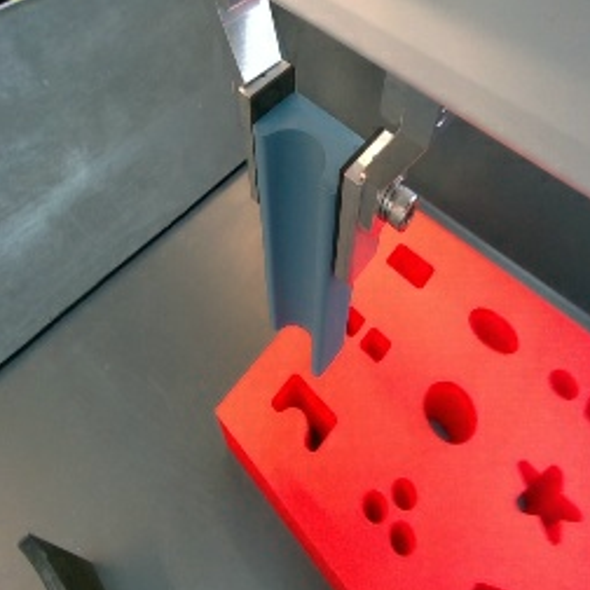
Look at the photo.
Question: Report the depth value at the spot at 254,321. Measure in centimetres.
Answer: About 34.7 centimeters.

Question: Distance of the spot at 97,94 relative to the spot at 382,272? Measure in centimetres.
Answer: About 32.0 centimeters.

Question: So how far away from us is the spot at 216,357 in this picture? Measure in centimetres.
Answer: About 33.0 centimeters.

Question: What's the depth to the spot at 382,272? Measure in centimetres.
Answer: About 31.0 centimeters.

Question: What depth would a depth sensor at the camera report for the spot at 523,251? Measure in centimetres.
Answer: About 36.4 centimeters.

